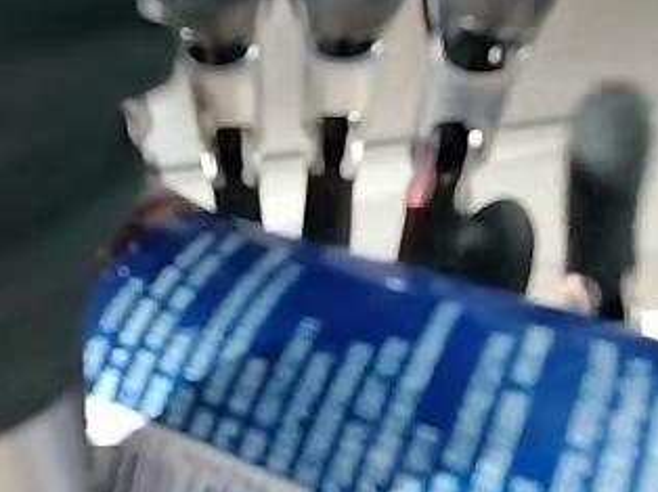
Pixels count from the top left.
**Question:** Is the point at (420, 317) located more distant from the camera compared to the point at (371, 63)?
[A] No
[B] Yes
**Answer:** A

**Question:** Please determine how far apart the point at (371, 63) and the point at (409, 336) are.
[A] 5.2 inches
[B] 2.9 inches
**Answer:** B

**Question:** i need the depth for the point at (214, 444)
[A] 3.7 inches
[B] 2.1 inches
**Answer:** A

**Question:** Give me the direct distance from the point at (248, 369) to the point at (420, 317).
[A] 0.5 inches
[B] 1.1 inches
**Answer:** B

**Question:** How much distance separates the camera from the point at (286, 442)?
[A] 3.7 inches
[B] 7.6 inches
**Answer:** A

**Question:** What's the straight distance from the point at (118, 411) over to the point at (214, 444)?
[A] 0.3 inches
[B] 0.7 inches
[C] 0.2 inches
**Answer:** B

